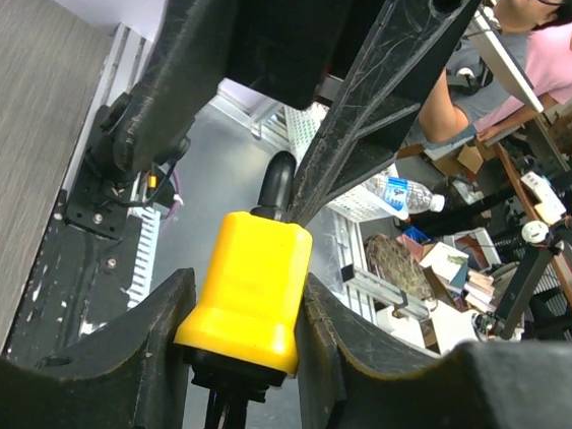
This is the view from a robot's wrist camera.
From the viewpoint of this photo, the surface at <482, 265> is 357.0 cm away.
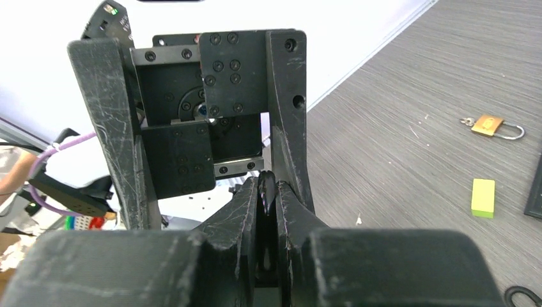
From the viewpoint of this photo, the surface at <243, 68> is 16.5 cm away.
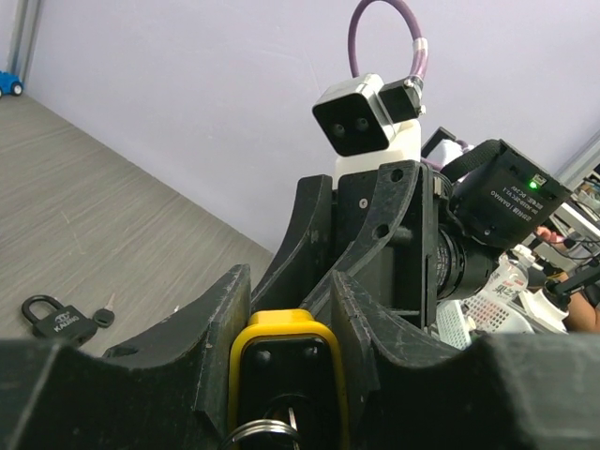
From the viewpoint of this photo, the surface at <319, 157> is 79.6 cm away.
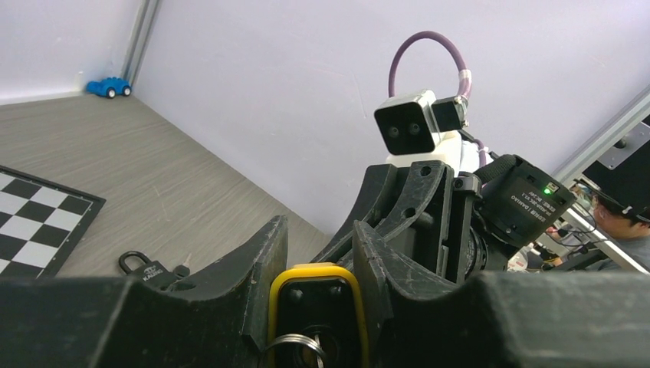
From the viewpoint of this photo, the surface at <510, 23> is 64.9 cm away.
